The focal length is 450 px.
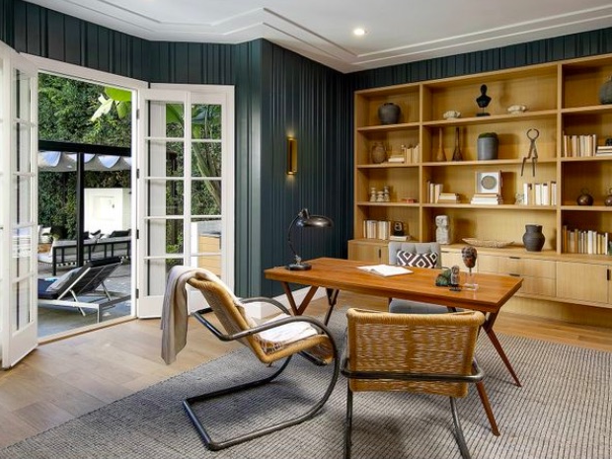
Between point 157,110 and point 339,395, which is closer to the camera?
point 339,395

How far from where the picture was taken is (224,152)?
469cm

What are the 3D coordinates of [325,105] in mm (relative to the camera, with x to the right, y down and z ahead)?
(243, -1537, 5503)

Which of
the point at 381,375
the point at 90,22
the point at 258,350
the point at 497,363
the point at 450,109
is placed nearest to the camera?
the point at 381,375

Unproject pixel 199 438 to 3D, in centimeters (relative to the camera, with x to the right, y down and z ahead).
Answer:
(-53, 105, 227)

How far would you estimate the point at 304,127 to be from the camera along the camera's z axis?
5170 mm

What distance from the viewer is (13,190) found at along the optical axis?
3374 mm

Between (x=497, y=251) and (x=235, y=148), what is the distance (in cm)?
293

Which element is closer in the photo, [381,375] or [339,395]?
[381,375]

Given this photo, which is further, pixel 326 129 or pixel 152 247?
pixel 326 129

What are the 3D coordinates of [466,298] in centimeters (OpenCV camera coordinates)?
(89, 39, 243)

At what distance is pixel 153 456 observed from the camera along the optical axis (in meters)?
2.13

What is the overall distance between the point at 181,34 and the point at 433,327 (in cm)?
386

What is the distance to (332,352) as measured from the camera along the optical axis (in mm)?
2496

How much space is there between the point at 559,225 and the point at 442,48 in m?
2.24

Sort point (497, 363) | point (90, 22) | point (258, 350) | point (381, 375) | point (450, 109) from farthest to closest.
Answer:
point (450, 109) → point (90, 22) → point (497, 363) → point (258, 350) → point (381, 375)

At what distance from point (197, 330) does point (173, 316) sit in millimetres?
1867

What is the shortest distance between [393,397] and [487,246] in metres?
2.66

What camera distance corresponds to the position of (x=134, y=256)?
4545 millimetres

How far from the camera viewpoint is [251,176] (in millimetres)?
4634

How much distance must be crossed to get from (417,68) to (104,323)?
14.5 feet

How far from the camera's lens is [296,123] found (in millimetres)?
5038

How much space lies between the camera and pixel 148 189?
4.56 m
